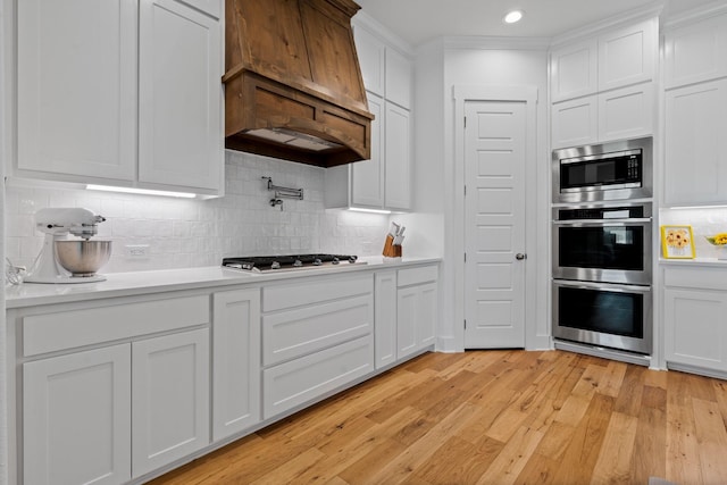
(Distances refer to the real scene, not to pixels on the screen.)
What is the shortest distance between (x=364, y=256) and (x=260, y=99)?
191 centimetres

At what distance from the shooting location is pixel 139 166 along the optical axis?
1.86 metres

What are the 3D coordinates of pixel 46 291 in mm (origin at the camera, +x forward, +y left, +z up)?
(1422, 1220, -188)

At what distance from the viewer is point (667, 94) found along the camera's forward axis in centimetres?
326

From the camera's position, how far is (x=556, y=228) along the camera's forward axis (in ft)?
11.7

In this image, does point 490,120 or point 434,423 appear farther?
point 490,120

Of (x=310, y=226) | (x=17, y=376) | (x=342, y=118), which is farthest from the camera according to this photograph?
(x=310, y=226)

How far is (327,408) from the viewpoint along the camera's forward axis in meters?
2.42

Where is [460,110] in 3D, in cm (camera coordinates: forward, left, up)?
(356, -94, 127)

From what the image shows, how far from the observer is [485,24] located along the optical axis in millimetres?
3338

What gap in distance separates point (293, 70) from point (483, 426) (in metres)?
2.49

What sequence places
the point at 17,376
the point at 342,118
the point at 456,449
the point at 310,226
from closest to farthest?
1. the point at 17,376
2. the point at 456,449
3. the point at 342,118
4. the point at 310,226

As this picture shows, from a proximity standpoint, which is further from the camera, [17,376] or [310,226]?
[310,226]

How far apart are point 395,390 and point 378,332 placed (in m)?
0.43

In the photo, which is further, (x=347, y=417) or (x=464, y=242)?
(x=464, y=242)

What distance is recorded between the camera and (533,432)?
214cm

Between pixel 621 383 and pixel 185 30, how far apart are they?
3795 mm

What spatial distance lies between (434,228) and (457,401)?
165 centimetres

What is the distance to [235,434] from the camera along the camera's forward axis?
6.57 feet

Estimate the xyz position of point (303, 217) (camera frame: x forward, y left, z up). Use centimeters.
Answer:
(307, 50, 21)

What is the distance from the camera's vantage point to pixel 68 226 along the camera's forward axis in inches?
65.0

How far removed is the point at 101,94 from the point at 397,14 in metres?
2.46

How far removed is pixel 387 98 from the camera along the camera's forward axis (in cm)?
342
